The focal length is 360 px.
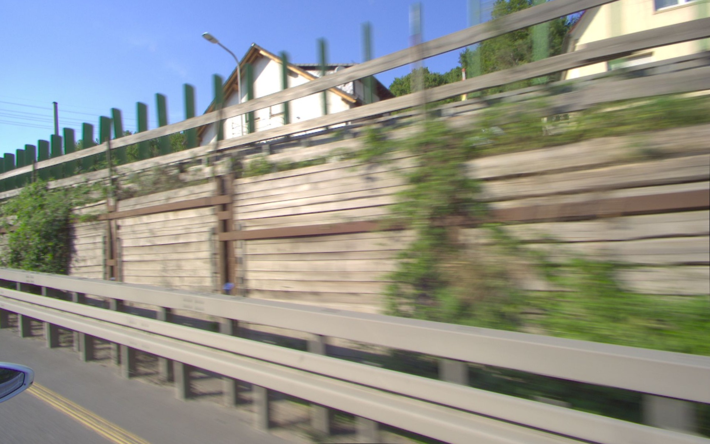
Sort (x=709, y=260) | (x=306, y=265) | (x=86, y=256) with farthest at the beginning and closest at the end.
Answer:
(x=86, y=256)
(x=306, y=265)
(x=709, y=260)

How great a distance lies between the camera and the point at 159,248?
5.53m

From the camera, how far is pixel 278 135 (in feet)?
14.9

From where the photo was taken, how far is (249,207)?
4.50 meters

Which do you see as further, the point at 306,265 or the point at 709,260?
the point at 306,265

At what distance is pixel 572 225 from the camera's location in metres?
2.74

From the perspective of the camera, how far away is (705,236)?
2318 millimetres

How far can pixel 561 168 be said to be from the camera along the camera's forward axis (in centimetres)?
278

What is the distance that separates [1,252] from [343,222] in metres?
9.59

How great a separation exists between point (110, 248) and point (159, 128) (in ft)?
7.21

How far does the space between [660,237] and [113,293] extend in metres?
5.10

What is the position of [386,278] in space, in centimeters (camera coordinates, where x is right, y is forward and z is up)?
(28, 330, -43)

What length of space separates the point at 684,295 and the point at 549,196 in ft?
3.34

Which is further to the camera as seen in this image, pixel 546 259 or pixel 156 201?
pixel 156 201

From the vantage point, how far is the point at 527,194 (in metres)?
2.86

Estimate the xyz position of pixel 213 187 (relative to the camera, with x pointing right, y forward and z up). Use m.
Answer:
(-1.90, 4.88, 0.54)

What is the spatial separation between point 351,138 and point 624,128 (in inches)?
110

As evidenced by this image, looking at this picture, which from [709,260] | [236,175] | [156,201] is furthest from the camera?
[156,201]

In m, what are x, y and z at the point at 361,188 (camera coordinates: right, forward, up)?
(0.06, 3.69, 0.39)

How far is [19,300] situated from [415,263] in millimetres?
5892

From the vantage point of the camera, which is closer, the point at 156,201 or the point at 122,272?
the point at 156,201

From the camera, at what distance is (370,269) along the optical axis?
11.9 feet

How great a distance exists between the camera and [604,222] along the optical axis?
263 centimetres
